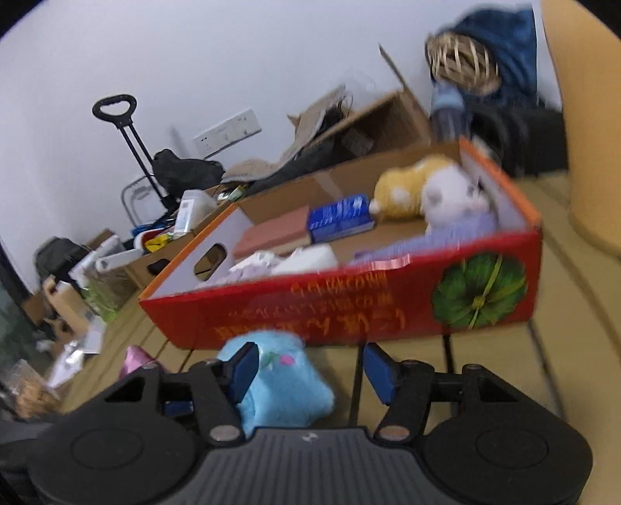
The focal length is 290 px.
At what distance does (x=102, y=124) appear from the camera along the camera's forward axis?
0.887 meters

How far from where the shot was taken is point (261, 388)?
153 millimetres

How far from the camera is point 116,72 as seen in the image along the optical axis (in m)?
0.741

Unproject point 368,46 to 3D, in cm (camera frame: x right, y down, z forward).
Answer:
(17.0, -68.7, 63.1)

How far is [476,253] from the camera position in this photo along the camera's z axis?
0.128 meters

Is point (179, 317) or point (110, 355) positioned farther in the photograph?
point (110, 355)

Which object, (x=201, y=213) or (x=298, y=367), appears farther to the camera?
(x=201, y=213)

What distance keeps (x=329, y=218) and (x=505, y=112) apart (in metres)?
0.301

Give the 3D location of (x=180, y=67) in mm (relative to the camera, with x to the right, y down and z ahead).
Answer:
(-465, -754, 741)

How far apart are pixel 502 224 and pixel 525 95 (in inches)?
24.53

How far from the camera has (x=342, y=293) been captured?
16.6 centimetres

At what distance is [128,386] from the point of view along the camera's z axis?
70 mm

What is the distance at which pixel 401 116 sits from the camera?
0.440m

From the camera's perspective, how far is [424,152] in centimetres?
29.9

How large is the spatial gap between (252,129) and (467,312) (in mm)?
935

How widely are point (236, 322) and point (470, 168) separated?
26.8 centimetres

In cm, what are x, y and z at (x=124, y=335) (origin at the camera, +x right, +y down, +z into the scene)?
(-29.8, 8.8, 38.5)

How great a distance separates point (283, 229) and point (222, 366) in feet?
0.869

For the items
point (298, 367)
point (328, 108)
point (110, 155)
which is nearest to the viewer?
point (298, 367)

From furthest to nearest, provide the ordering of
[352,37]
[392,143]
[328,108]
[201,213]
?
[352,37], [328,108], [392,143], [201,213]

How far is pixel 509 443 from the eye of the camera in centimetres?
4.4

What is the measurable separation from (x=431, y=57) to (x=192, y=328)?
2.740 feet

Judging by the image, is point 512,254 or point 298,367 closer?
point 512,254
